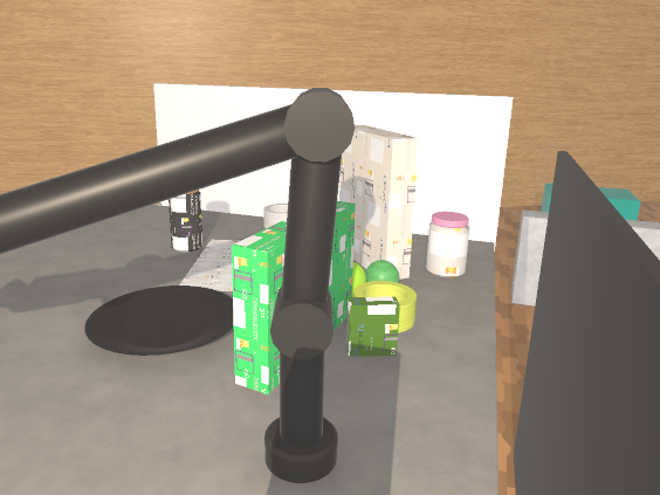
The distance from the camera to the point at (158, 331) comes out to 87 cm.
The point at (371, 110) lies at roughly 148 cm from the camera.
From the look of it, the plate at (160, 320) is 90 cm from the camera.
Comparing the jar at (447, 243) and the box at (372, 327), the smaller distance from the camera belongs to the box.
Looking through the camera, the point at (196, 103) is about 162 cm away.
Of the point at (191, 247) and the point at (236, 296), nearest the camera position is the point at (236, 296).
